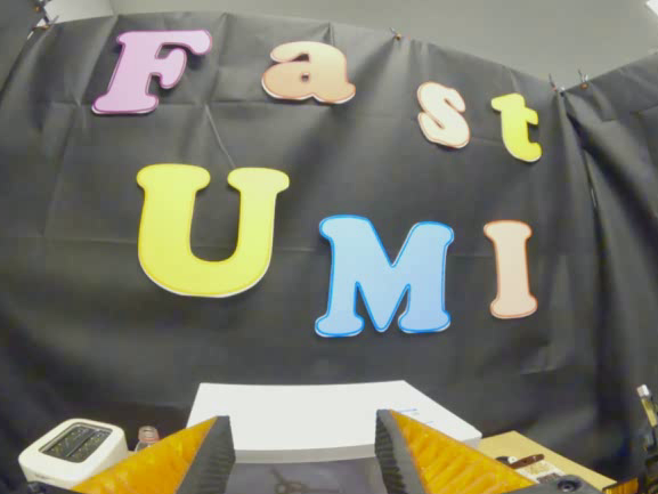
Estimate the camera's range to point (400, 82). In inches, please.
38.8 in
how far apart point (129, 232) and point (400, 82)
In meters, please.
0.884 m
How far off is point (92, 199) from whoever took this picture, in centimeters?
70.5 cm
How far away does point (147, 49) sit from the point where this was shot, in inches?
32.2 in
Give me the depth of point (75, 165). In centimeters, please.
70.2 cm
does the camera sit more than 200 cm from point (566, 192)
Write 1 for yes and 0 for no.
0
